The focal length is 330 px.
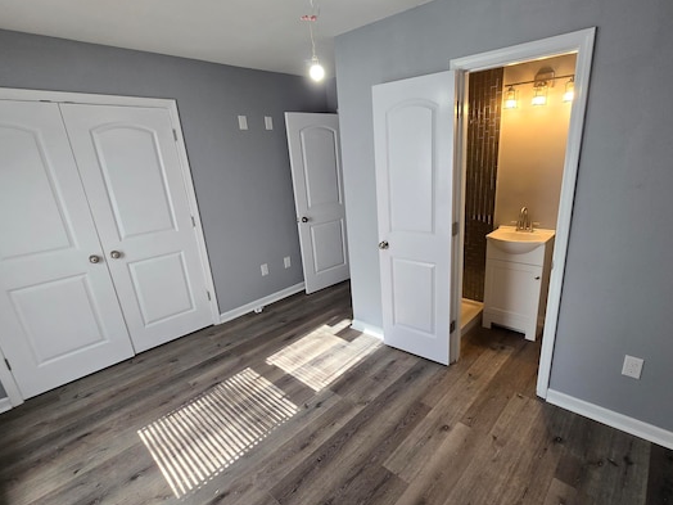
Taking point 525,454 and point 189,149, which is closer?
point 525,454

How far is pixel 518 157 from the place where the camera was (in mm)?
2709

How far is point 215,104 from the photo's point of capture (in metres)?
3.15

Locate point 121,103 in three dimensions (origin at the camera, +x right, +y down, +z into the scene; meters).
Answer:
(-1.59, -1.11, 2.66)

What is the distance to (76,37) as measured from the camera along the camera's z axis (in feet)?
7.87

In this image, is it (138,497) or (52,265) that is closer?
(138,497)

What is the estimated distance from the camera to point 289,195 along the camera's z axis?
3.82 m

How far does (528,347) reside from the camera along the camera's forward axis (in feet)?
8.08

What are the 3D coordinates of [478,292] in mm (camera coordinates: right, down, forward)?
(1397, 391, 3094)

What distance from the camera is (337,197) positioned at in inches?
157

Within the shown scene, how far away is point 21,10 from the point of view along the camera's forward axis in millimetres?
1976

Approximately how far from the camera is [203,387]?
2476 mm

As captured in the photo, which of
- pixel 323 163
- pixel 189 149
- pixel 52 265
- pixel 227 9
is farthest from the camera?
pixel 323 163

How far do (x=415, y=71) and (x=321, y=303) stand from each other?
2.43 metres

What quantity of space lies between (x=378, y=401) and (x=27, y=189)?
2703 millimetres

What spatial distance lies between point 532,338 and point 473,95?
2114 mm

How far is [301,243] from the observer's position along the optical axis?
3.73 meters

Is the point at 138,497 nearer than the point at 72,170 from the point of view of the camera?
Yes

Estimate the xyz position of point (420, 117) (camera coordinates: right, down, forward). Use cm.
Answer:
(53, -83, 202)

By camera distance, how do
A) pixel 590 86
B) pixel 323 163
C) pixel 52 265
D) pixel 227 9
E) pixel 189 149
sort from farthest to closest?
pixel 323 163
pixel 189 149
pixel 52 265
pixel 227 9
pixel 590 86

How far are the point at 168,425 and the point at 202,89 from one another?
268cm

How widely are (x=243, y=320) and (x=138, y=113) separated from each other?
2.00m

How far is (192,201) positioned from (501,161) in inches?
109
